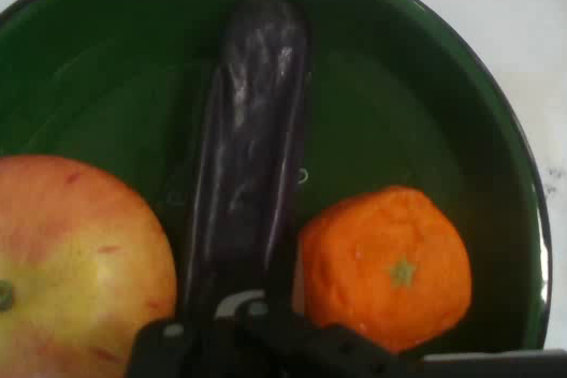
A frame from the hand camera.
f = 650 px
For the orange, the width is fifty-three millimetres.
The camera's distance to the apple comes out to one hundred sixty-seven millimetres.
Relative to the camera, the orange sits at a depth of one hundred ninety-eight millimetres.
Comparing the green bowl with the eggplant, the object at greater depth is the green bowl.
